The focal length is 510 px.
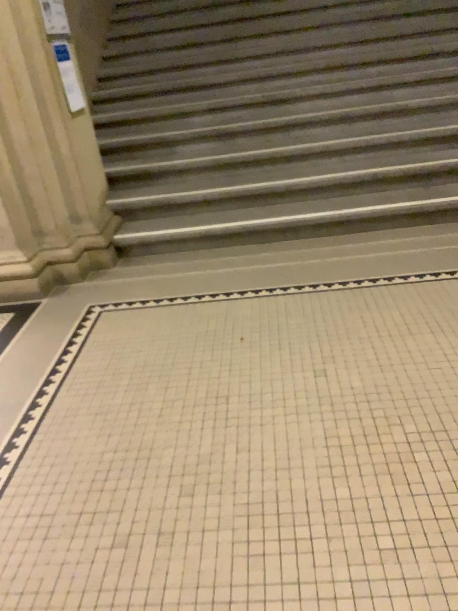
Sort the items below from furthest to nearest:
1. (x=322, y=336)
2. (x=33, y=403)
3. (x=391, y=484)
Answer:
(x=322, y=336), (x=33, y=403), (x=391, y=484)

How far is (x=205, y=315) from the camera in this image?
2660 millimetres

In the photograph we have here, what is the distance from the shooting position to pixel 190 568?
140cm

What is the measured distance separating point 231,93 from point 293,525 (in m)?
3.81

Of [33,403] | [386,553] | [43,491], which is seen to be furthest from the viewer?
[33,403]

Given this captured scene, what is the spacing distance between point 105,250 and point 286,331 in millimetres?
1586

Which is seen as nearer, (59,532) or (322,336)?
(59,532)

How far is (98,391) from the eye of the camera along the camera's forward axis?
2.19 meters

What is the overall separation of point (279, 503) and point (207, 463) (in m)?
0.30

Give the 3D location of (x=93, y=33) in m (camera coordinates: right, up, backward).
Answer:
(-1.22, 2.40, -4.63)

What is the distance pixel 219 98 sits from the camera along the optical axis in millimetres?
4391

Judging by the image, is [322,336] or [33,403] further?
[322,336]

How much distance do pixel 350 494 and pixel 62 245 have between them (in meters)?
2.41

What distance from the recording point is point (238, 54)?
4.62 meters

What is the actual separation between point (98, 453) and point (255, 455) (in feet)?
1.88

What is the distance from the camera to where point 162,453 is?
5.94 feet

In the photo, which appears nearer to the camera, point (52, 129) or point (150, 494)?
point (150, 494)

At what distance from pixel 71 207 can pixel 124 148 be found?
42.8 inches

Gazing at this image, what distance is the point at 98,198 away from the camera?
3.48 meters

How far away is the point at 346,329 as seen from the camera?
237cm

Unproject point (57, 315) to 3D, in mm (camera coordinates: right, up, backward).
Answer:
(-966, -92, -2898)

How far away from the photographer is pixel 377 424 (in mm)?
1792

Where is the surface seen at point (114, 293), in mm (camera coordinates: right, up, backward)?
(-683, 32, -3084)
